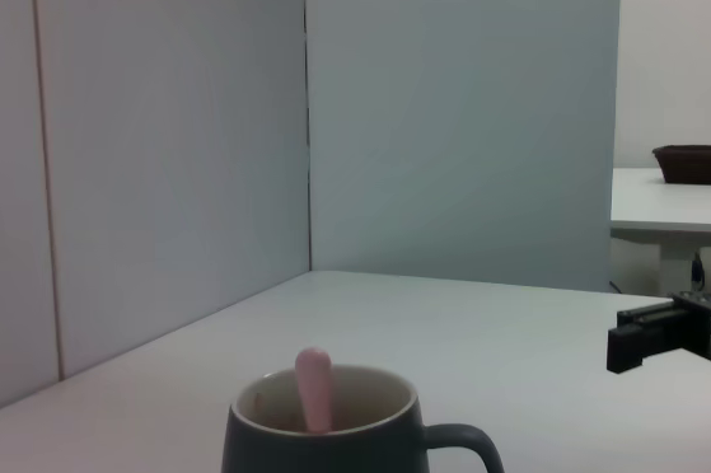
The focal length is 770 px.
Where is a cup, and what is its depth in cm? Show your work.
Location: (366, 467)
Edge pixels: (225, 439), (490, 439)
Size in pixels = 490 − 225 = 265 px
True size ≈ 10.9 cm
Distance = focal length × true size ÷ size in pixels = 770 × 10.9 ÷ 265 = 31.7 cm
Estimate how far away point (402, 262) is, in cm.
102.2
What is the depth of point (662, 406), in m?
0.533
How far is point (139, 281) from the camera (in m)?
0.679
